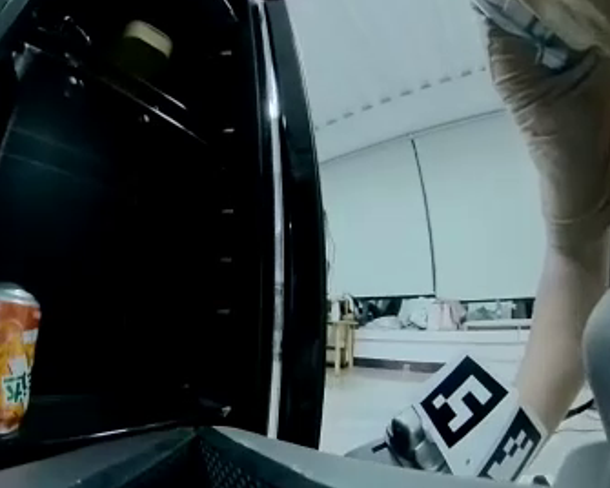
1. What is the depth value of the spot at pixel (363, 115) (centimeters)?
326.4 cm or so.
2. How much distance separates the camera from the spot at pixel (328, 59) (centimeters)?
It's about 255.4 cm away.
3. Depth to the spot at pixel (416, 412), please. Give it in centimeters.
Roughly 21.0 cm from the viewpoint.
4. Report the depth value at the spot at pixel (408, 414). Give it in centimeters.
Depth: 21.1 cm.
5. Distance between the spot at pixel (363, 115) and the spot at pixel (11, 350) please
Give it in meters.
Straight line: 3.634 m.
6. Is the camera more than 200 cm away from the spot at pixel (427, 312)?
Yes
